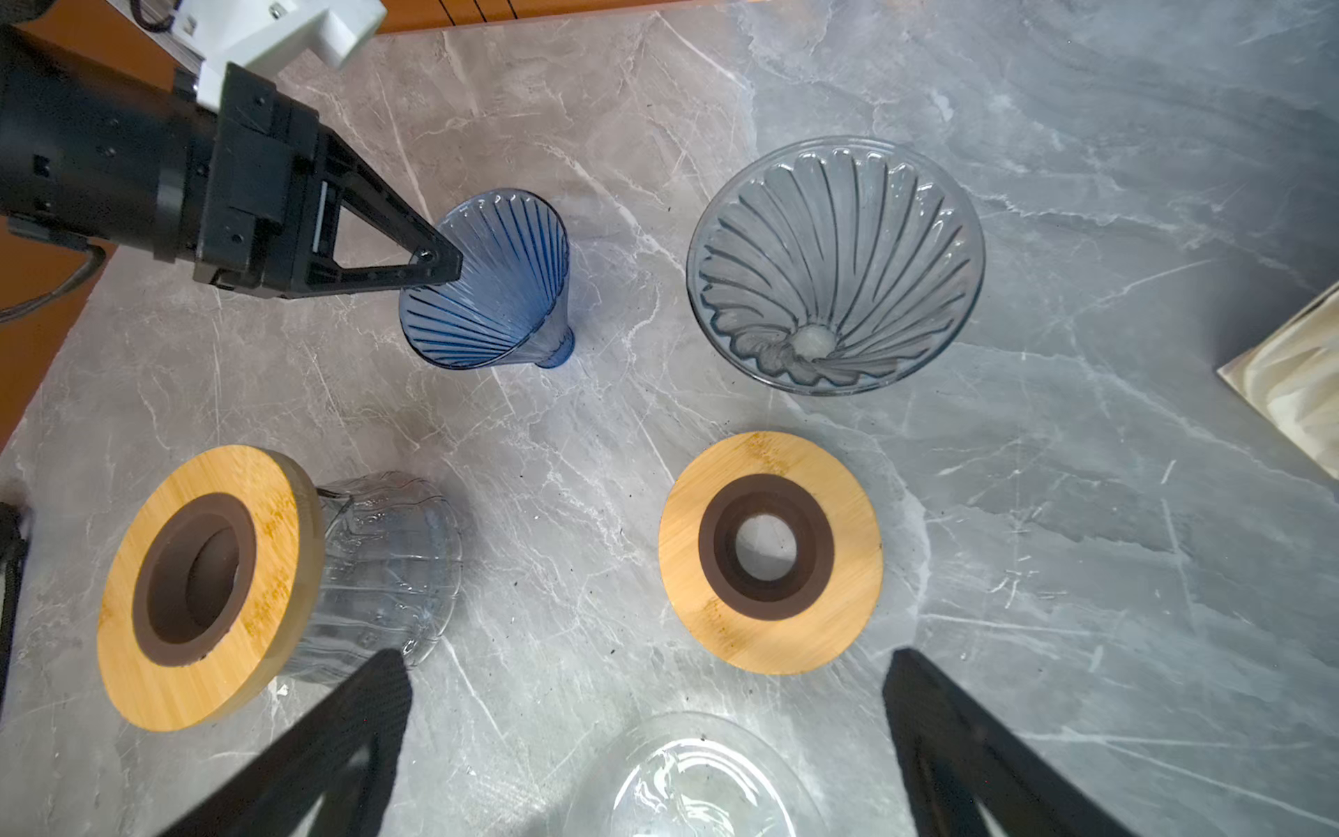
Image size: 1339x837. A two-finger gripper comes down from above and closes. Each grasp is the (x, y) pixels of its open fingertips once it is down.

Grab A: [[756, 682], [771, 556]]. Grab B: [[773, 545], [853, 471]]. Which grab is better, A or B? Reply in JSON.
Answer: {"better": "A", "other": "blocked"}

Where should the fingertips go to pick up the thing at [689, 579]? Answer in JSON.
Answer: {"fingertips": [[663, 654], [779, 529]]}

